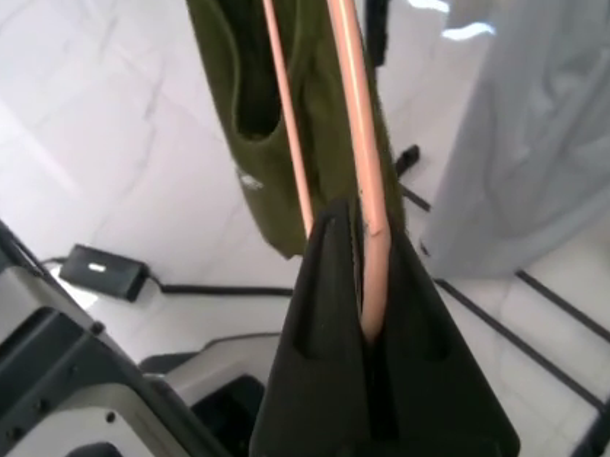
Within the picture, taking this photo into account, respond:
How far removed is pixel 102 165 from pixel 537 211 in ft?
3.804

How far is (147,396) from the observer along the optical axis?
13.78 inches

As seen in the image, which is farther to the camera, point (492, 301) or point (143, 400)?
point (492, 301)

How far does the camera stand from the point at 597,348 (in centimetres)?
100.5

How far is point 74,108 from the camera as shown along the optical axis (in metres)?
1.481

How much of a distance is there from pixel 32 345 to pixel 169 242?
34.77 inches

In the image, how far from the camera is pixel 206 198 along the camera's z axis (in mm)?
1284

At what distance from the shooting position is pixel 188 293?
45.54 inches

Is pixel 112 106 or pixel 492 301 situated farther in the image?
pixel 112 106

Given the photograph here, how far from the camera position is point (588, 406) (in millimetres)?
953

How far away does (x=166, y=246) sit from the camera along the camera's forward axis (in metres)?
1.224

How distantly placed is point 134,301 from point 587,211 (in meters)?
0.983

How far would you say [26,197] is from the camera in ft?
4.370

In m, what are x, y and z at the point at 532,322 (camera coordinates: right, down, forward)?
(0.510, 0.210, 1.046)

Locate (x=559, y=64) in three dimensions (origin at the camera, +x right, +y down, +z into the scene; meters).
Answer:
(0.235, -0.152, 0.426)

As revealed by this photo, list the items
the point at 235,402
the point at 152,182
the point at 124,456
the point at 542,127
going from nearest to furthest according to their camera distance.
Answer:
1. the point at 124,456
2. the point at 542,127
3. the point at 235,402
4. the point at 152,182

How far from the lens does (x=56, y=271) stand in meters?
1.206

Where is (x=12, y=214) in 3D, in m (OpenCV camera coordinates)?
(-0.812, -0.039, 1.306)

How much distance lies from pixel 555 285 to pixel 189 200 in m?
0.941

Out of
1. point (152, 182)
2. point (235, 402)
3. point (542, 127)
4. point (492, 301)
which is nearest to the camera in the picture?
point (542, 127)

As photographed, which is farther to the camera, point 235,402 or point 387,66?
point 387,66

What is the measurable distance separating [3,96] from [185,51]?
609 millimetres

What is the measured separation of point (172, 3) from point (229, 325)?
123.0 centimetres
